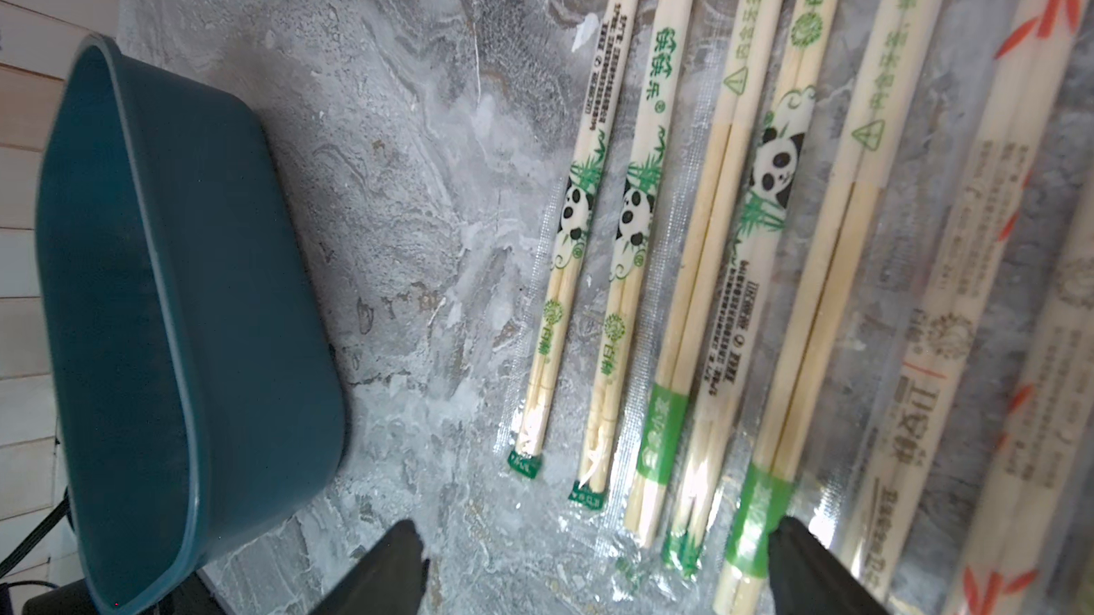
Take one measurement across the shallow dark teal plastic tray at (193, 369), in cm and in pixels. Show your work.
Real span ≈ 20.3 cm
Edges: (154, 67), (220, 553)
Apparent span = √((220 - 154)² + (553 - 67)²) = 490 px
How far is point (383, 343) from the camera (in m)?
0.21
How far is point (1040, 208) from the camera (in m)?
0.10
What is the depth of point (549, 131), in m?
0.17
